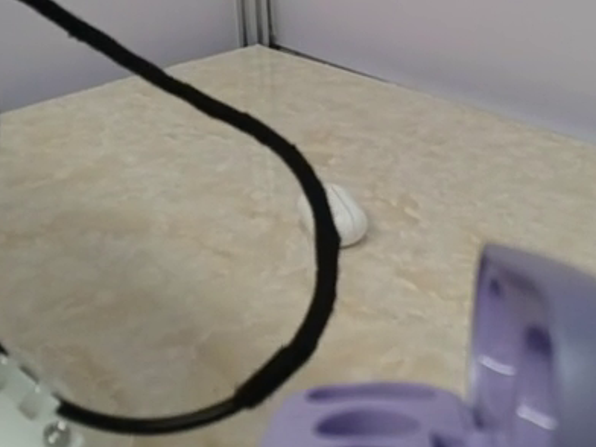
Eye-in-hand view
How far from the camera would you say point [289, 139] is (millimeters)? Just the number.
699
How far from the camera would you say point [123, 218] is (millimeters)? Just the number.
574
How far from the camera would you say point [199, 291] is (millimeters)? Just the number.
482
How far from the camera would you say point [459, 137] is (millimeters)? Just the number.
682
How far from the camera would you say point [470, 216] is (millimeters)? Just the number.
551
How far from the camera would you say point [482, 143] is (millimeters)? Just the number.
668
